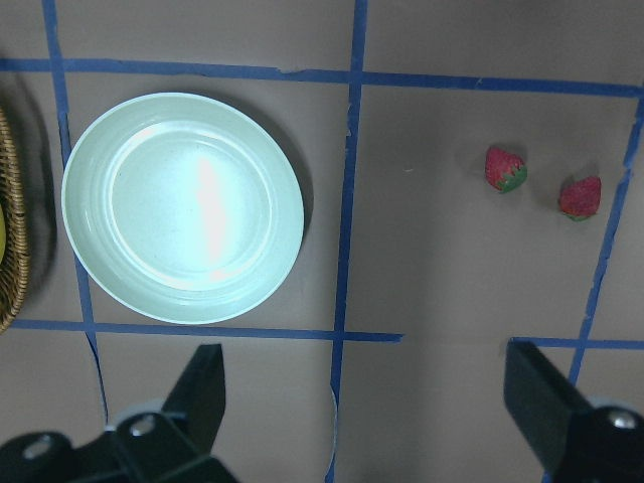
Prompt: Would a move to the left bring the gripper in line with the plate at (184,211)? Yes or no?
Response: yes

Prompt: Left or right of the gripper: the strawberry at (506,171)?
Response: right

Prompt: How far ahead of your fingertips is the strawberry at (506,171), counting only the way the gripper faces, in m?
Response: 0.233 meters

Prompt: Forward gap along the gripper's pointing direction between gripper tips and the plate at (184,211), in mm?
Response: 253 millimeters

